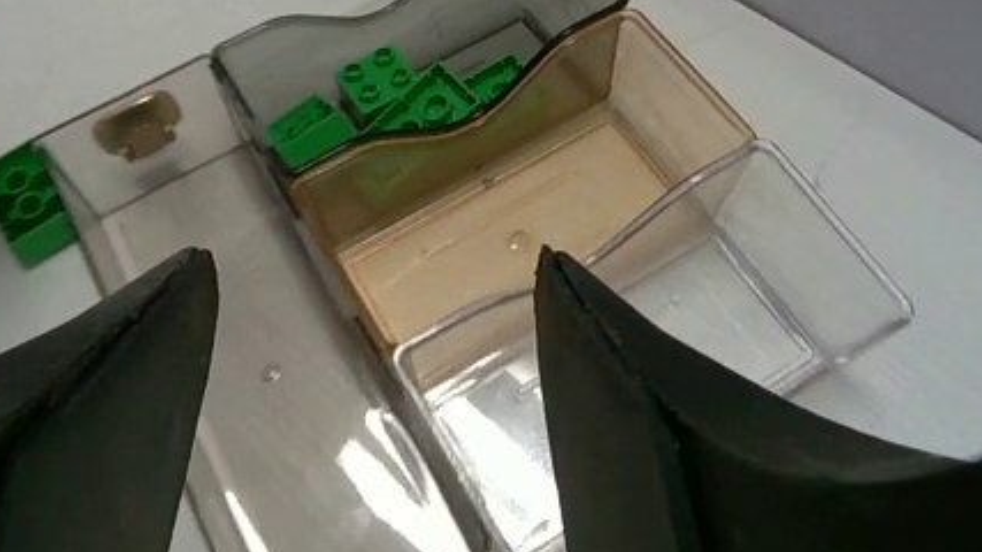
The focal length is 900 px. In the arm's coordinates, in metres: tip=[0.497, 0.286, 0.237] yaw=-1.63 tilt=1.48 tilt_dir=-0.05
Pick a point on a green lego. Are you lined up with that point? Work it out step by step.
Green lego: pixel (14, 182)
Spot straight below the gripper: (437, 546)
Error right in the picture ≈ -0.190 m
Error up in the picture ≈ 0.151 m
Picture right, in the arm's axes = (cos(yaw), sin(yaw)) = (cos(-1.63), sin(-1.63)) = (-0.059, -0.998)
Picture up, in the arm's axes = (-sin(yaw), cos(yaw)) = (0.998, -0.059)
Move = error right × picture right + error up × picture up = -0.190 × (-0.059, -0.998) + 0.151 × (0.998, -0.059) = (0.162, 0.181) m
New position = tip + move = (0.497, 0.286) + (0.162, 0.181) = (0.659, 0.467) m
Length of the move = √(0.162² + 0.181²) = 0.243 m
Lined up (within 0.02 m)? 0.243 ≥ 0.02, so no
